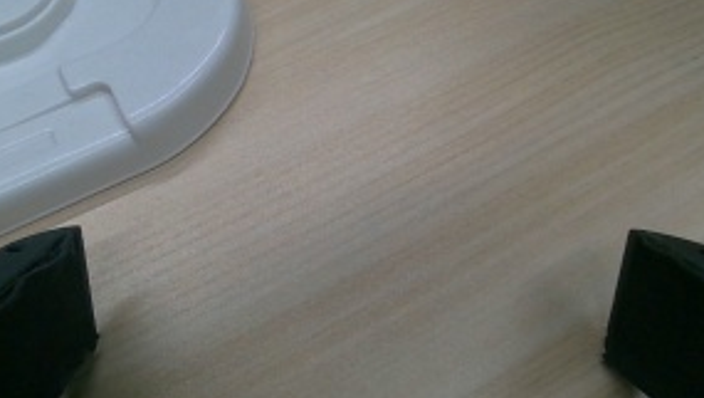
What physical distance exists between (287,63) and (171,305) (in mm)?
66

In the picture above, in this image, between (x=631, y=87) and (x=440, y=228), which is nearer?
(x=440, y=228)

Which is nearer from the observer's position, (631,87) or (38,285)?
(38,285)

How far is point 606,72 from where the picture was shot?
0.141 metres

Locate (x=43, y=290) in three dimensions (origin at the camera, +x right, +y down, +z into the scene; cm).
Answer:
(-4.3, 1.3, 7.0)

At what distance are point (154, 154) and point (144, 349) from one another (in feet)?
0.137

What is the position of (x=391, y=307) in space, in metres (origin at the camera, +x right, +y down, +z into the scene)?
(0.008, 0.022, 0.109)

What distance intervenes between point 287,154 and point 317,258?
0.085 feet

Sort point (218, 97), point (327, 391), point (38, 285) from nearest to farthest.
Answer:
point (38, 285) < point (327, 391) < point (218, 97)

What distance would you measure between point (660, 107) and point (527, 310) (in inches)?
2.53

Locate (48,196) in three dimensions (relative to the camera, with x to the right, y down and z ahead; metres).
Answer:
(-0.063, -0.001, 0.106)

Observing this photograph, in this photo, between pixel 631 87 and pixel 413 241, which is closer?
pixel 413 241

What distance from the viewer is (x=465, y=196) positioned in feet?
0.399

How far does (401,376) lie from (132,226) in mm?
64

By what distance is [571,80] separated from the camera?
139 millimetres

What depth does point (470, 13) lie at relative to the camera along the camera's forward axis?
0.146m

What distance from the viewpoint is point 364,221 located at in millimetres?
116

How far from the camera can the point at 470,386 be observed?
0.103 meters

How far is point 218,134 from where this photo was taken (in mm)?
123

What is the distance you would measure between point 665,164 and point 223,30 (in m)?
0.105

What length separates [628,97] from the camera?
138mm

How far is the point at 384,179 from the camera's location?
122mm

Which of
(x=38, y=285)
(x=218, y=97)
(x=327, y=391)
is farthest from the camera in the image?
(x=218, y=97)
